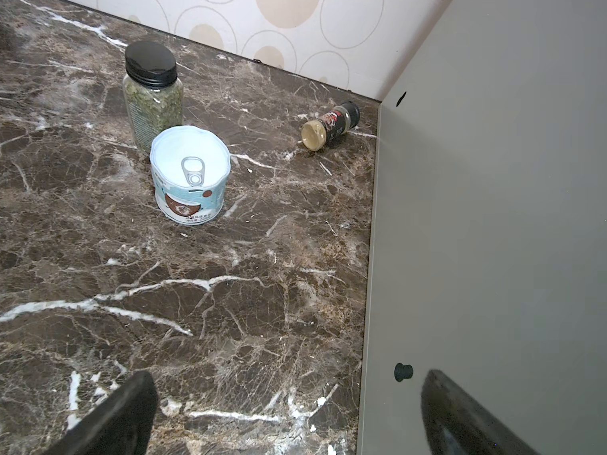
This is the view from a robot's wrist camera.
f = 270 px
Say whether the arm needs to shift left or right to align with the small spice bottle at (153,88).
Left.
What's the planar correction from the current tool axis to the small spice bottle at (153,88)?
11.8 centimetres to the left, 9.1 centimetres up.
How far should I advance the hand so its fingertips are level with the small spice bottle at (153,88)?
~21.5 centimetres.
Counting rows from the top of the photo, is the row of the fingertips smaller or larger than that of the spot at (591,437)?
Smaller.
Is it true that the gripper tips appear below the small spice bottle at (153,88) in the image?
Yes.
